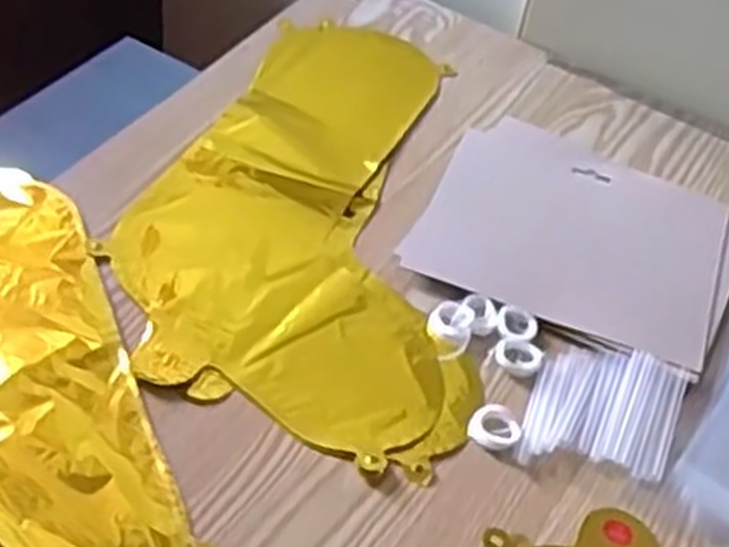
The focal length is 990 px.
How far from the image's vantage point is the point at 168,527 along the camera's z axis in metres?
0.523

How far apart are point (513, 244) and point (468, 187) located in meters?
0.063

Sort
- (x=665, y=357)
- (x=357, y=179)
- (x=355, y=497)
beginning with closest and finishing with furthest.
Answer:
(x=355, y=497), (x=665, y=357), (x=357, y=179)

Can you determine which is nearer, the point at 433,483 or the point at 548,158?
the point at 433,483

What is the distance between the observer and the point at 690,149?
81.9 cm

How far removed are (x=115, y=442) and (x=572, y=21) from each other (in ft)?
1.728

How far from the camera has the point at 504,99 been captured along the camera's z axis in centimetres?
83.1

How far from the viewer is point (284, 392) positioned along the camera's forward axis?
1.953 feet

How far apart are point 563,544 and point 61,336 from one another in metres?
0.313

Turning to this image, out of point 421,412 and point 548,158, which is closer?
point 421,412

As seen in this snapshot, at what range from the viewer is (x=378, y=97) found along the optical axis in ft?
2.668

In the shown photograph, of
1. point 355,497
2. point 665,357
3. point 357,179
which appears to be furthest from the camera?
point 357,179

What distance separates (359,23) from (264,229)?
276 millimetres

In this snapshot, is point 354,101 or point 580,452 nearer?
point 580,452

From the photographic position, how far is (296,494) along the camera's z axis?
0.552m

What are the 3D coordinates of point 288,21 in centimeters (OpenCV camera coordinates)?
(-6.8, -22.1, 86.3)

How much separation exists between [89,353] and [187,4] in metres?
0.722

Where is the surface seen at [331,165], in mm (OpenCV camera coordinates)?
(-26, -81, 745)

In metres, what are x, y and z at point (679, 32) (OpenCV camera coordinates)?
(0.241, -0.189, 0.813)

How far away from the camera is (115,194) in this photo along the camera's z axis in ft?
2.275

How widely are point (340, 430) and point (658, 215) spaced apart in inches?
12.06

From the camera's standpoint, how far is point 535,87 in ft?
2.775

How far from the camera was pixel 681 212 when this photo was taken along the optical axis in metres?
0.754
